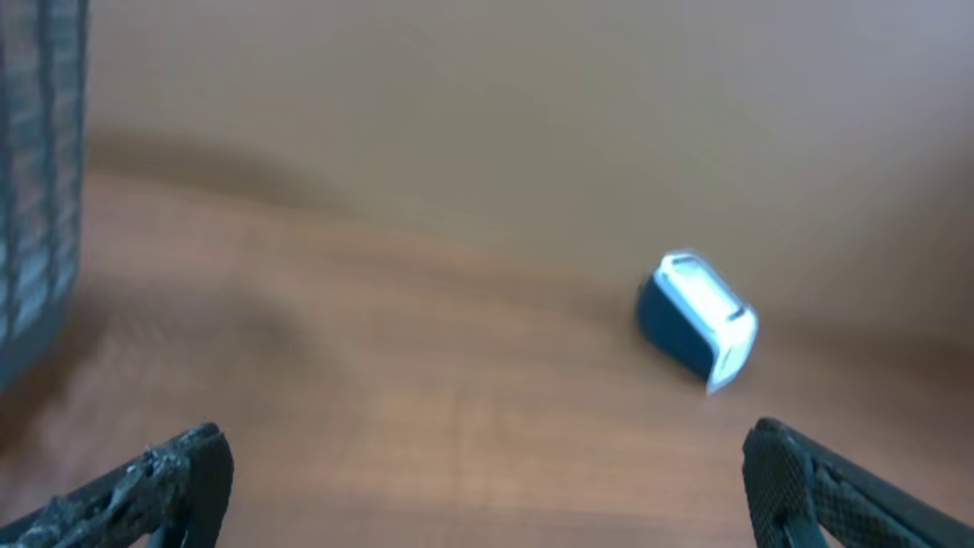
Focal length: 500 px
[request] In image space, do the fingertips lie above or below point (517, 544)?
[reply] above
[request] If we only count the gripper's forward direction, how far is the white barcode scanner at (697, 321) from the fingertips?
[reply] 348 millimetres
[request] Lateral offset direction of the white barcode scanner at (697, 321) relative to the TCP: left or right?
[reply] right
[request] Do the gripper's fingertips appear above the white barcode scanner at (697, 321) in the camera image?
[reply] no
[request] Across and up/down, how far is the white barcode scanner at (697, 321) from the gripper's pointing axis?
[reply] 205 millimetres to the right, 184 millimetres down
